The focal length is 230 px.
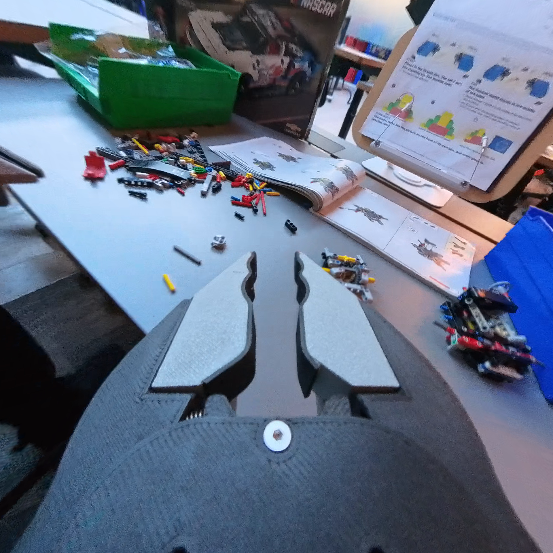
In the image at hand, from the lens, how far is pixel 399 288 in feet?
1.073

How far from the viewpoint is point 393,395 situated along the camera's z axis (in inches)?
2.45

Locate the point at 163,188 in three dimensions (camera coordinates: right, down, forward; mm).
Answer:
(-170, -133, 350)

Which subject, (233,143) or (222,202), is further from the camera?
(233,143)

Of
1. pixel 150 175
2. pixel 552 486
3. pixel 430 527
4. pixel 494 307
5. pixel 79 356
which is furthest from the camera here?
pixel 79 356

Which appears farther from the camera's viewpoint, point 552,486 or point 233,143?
point 233,143

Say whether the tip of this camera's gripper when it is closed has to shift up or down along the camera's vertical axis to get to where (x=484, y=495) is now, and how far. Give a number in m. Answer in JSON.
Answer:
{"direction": "down", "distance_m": 0.056}

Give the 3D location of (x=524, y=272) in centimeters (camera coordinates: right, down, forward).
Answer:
(36.2, -0.7, 33.8)

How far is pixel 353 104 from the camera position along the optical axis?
1.816m

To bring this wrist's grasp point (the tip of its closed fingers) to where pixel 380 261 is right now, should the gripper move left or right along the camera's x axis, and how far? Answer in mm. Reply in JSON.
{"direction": "right", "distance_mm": 161}

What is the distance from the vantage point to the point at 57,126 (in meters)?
0.391

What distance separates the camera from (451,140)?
465 millimetres

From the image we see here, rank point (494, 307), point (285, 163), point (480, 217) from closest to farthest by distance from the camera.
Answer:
point (494, 307) → point (285, 163) → point (480, 217)

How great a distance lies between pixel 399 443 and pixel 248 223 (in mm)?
324

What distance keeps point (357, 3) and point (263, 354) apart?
7.333 m

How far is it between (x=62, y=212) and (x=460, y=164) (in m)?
0.667

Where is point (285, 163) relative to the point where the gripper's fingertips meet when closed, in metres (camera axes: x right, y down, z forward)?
(0.021, -0.230, 0.349)

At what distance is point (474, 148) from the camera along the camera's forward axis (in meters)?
0.455

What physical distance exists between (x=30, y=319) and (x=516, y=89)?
1.452 meters

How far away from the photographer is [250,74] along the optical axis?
576mm

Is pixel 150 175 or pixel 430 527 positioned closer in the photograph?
pixel 430 527

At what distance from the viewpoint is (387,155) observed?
50.3 centimetres

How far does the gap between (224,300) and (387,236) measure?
15.02 inches

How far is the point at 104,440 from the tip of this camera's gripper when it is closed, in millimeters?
119

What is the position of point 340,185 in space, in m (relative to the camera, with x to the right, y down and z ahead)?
(0.117, -0.165, 0.422)

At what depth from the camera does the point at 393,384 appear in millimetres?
64

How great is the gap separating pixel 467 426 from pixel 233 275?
94 millimetres
